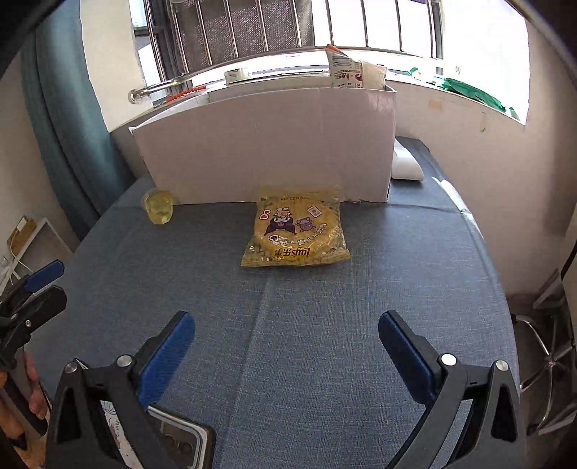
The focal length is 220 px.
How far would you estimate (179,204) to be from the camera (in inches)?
10.58

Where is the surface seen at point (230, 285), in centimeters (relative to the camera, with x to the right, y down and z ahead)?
(-4.3, 2.9, 17.3)

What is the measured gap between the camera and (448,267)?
154 millimetres

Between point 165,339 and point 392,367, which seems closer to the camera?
point 165,339

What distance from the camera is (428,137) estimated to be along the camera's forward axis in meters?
0.35

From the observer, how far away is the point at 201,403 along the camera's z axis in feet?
0.36

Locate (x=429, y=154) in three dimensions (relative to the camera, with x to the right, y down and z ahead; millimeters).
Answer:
(259, -170, 308)

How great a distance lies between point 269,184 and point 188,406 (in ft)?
0.70

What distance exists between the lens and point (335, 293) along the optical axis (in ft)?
0.51

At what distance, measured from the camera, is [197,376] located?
0.12 metres

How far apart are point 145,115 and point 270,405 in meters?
0.68

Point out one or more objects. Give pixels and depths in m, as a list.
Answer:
- white box (266,144): 0.191 m
- small yellow cup (160,205): 0.238 m
- tall snack bag (351,72): 0.163 m
- blue bench (324,325): 0.142 m
- yellow snack packet (297,230): 0.181 m

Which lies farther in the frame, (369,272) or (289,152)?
(289,152)

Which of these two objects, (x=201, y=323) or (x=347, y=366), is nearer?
(x=347, y=366)

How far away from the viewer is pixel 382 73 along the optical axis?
166 mm

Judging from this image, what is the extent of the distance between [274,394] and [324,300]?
74mm

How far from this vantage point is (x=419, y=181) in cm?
24.2

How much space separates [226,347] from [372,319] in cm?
10.2
